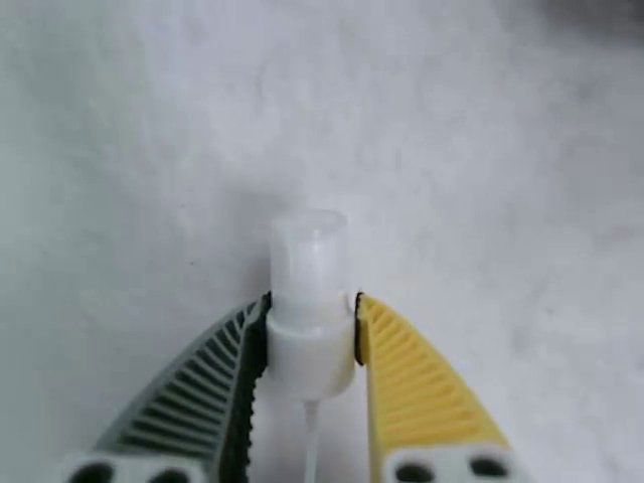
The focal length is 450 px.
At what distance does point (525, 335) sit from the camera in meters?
0.13

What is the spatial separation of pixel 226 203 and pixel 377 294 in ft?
0.17

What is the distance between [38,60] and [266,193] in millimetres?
82

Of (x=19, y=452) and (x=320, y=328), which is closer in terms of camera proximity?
(x=320, y=328)

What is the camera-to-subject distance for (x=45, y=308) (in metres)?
0.15

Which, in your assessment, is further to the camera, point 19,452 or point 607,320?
point 19,452

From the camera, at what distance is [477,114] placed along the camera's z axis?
123 millimetres

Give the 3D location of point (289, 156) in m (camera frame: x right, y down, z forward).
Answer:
(-0.010, -0.025, 0.133)

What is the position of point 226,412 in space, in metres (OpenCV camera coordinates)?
(-0.019, 0.033, 0.088)

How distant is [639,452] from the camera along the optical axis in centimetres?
13.1

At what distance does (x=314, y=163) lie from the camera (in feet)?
0.43

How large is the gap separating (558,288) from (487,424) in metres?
0.06

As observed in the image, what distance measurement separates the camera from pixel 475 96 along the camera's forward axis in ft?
0.40

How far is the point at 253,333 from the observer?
11.5 centimetres

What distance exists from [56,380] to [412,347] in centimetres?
12.5

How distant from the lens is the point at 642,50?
0.11m

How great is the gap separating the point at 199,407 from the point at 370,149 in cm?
8.0

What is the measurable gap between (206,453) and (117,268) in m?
0.09

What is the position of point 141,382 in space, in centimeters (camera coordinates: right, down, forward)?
(-6.1, 4.7, 15.2)

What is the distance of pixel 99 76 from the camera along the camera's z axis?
0.14 metres
